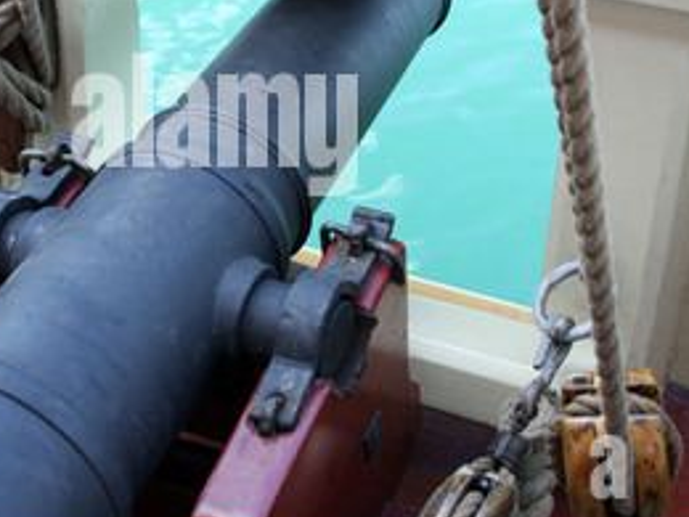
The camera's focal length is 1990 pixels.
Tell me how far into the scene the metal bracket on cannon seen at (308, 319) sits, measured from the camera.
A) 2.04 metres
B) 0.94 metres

A)

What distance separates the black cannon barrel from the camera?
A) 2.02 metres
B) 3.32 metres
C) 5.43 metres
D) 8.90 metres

A)

